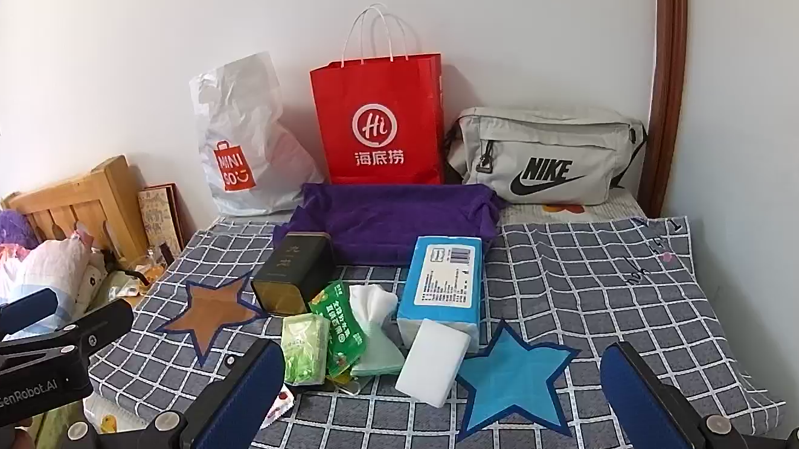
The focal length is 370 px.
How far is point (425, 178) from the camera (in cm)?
71.3
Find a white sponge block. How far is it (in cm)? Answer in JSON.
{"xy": [436, 352], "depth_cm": 35.4}
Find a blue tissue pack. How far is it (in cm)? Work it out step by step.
Location: (443, 286)
Edge pixels: (403, 290), (481, 293)
Apparent size = √((481 − 403)² + (293 − 290)²) = 78 px
Actual size ≈ 9.1 cm
Distance = focal length × actual size / apparent size = 370 × 9.1 / 78 = 43.2 cm
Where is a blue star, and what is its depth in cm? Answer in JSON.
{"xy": [507, 379], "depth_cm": 37.6}
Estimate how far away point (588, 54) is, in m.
0.68
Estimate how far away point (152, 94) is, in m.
0.73
